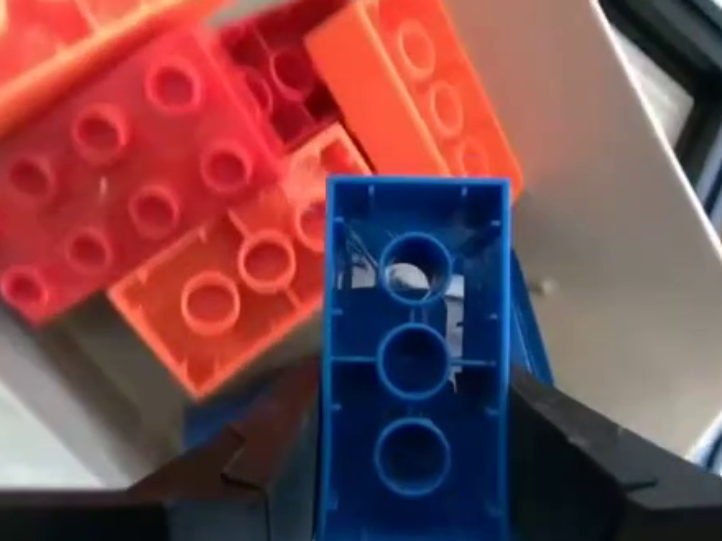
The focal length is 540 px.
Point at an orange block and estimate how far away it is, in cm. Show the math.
Location: (217, 296)
Opposite edges: (226, 214), (305, 319)
Size in the image = sqrt((305 - 226)^2 + (319 - 214)^2) = 131 px
Real size ≈ 3.0 cm
Depth = focal length * real size / size in the image = 540 * 3.0 / 131 = 12.4 cm
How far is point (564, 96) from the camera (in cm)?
14.4
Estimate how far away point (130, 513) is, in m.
0.035
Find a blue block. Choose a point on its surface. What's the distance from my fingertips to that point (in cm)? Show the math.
Where the fingertips would meet: pixel (402, 385), depth ≈ 10.9 cm
Blue block: pixel (411, 504), depth ≈ 9.3 cm
Ahead = object depth - fingertip depth = 9.3 - 10.9 = -1.6 cm
Right of the fingertips ≈ 0.0 cm
Down from the fingertips ≈ 1.8 cm
Total distance = sqrt(ahead^2 + right^2 + down^2) = sqrt((-1.6)^2 + 0.0^2 + 1.8^2) = 2.4 cm
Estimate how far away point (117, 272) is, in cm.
11.6
